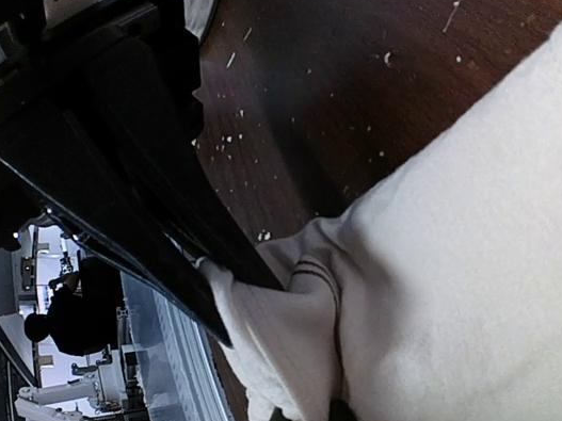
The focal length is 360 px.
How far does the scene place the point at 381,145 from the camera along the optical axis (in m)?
0.098

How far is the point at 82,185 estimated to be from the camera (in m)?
0.081

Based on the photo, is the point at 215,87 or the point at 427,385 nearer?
the point at 427,385

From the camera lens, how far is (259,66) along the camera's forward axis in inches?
6.41

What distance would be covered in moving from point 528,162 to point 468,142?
0.015m

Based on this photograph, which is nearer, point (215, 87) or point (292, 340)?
point (292, 340)

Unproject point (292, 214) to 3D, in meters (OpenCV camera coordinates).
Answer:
(0.004, 0.002, 0.138)

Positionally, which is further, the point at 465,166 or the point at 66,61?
the point at 66,61

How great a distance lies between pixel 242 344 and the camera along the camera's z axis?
3.30 inches

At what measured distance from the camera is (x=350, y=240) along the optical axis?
0.101 m

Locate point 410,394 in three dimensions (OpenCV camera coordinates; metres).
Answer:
(0.031, 0.044, 0.076)

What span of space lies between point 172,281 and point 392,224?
0.184 ft

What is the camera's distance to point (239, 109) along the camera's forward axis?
18.3 centimetres

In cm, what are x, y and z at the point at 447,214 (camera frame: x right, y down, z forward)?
(3.6, 0.1, 7.2)

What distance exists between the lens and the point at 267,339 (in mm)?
84

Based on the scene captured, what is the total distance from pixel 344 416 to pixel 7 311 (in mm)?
1060

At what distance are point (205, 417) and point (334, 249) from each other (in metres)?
0.239

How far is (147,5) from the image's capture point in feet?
0.366

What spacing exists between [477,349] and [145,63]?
0.112 metres

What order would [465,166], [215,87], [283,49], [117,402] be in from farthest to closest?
[117,402] > [215,87] > [283,49] > [465,166]

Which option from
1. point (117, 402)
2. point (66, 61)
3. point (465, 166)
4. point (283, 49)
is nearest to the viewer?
point (465, 166)

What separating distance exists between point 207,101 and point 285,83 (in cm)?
10.3

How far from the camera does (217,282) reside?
8.9 cm
